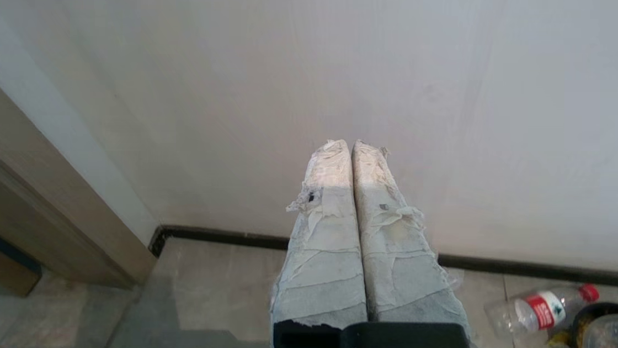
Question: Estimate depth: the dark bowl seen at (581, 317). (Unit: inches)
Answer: 25.5 in

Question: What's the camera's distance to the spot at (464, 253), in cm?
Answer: 76.6 cm

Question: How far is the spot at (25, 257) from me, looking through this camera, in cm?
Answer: 84.4 cm

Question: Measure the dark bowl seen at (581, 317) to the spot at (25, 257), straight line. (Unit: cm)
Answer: 119.2 cm

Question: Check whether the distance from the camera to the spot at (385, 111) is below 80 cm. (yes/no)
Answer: yes

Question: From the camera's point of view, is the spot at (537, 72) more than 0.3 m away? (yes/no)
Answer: yes

